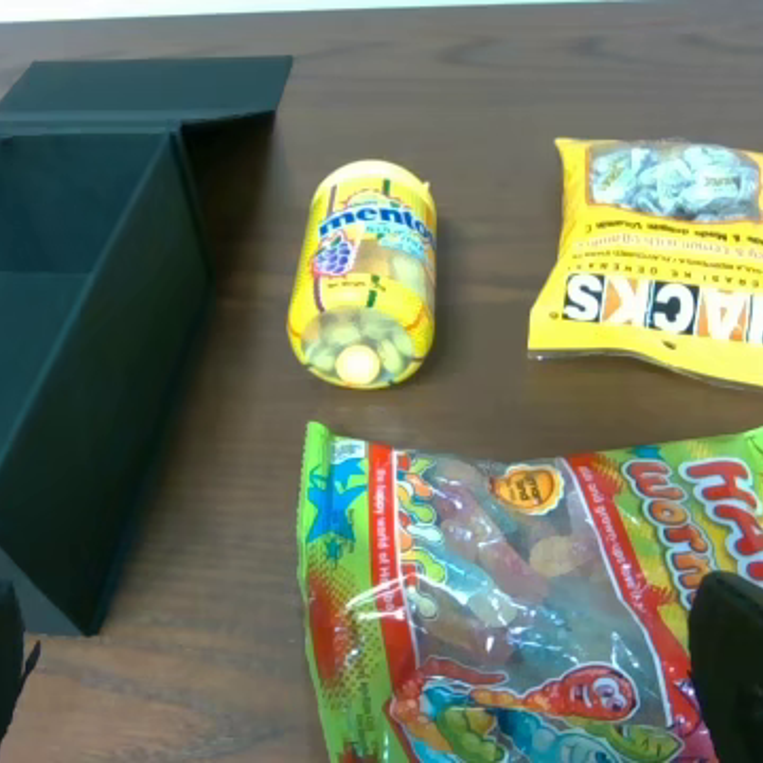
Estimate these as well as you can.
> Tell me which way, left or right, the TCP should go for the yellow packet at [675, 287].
right
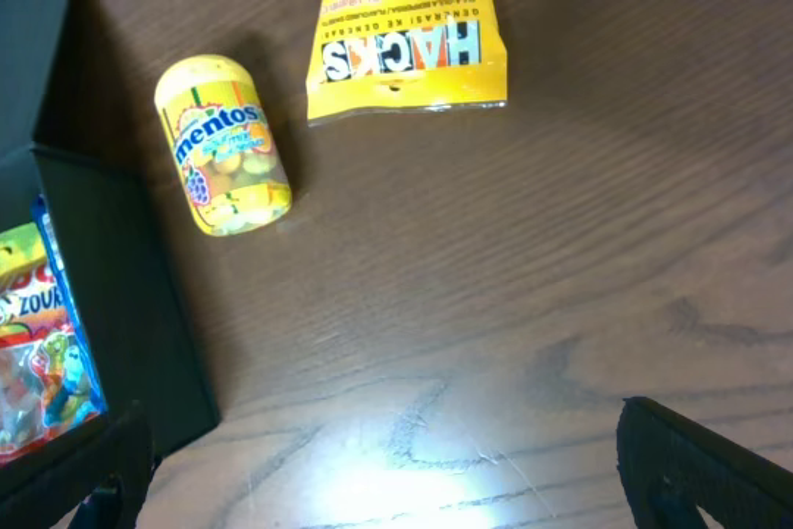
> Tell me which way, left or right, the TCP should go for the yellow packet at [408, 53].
right
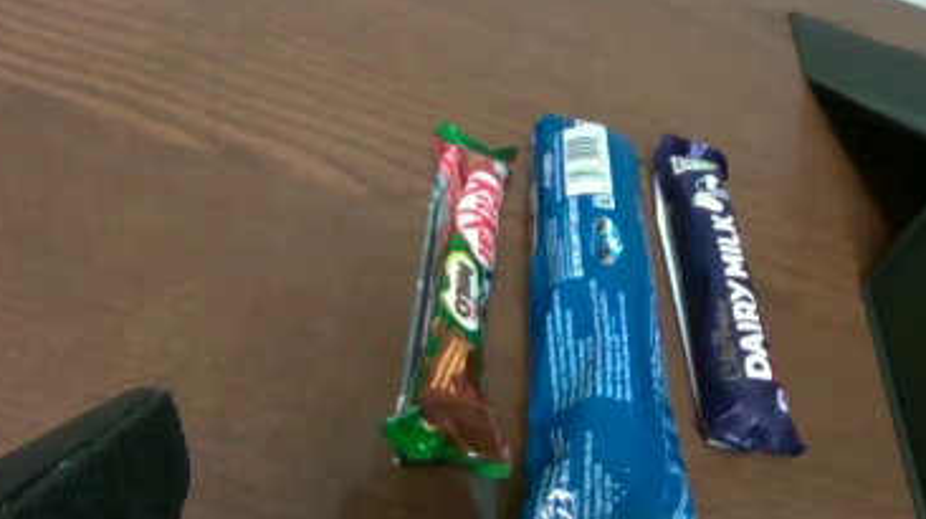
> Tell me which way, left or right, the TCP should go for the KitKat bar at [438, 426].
left
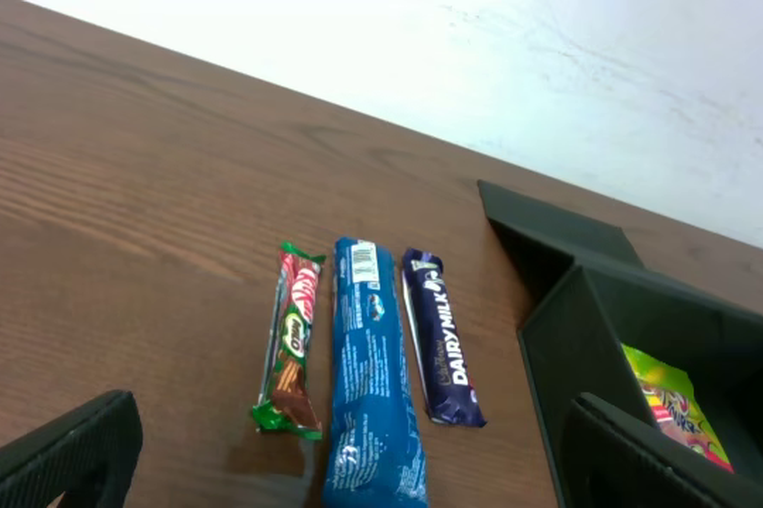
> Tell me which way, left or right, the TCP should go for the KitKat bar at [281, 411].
left
